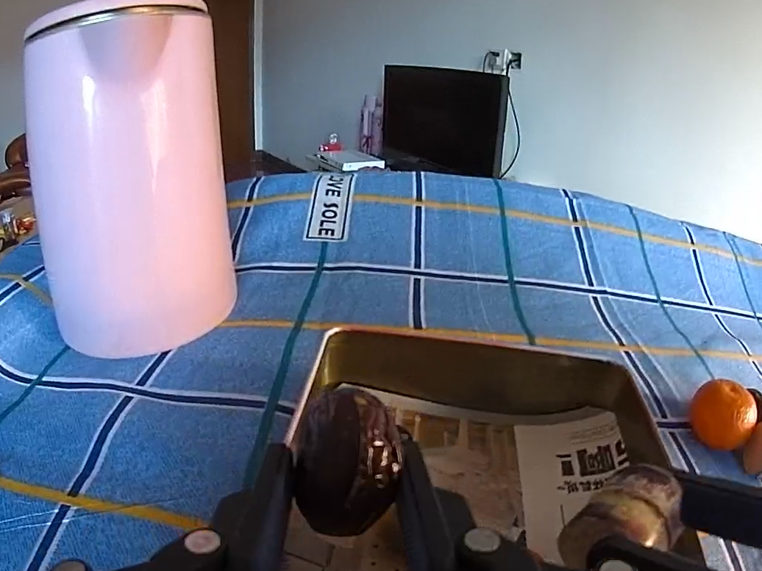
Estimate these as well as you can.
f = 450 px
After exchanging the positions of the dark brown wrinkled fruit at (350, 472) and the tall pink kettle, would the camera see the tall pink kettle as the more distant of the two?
no
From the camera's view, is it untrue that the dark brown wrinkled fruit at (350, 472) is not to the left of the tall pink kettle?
no
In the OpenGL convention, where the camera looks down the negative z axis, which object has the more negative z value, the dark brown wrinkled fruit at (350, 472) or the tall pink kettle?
the tall pink kettle
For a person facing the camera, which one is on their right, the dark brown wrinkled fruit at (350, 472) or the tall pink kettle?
the tall pink kettle
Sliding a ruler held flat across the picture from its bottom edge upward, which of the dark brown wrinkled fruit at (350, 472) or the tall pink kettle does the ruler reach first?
the dark brown wrinkled fruit
